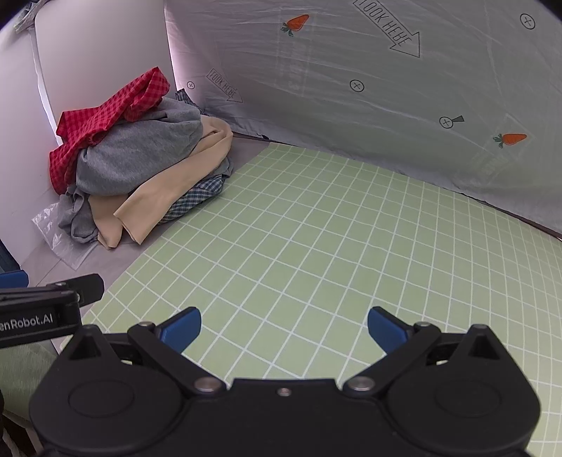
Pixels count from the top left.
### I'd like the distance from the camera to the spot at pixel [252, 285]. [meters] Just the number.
0.347

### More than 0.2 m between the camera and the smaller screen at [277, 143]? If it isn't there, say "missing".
missing

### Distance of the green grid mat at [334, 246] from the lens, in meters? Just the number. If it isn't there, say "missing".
0.393

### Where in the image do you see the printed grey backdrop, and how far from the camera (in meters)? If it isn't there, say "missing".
[351, 105], 0.466 m

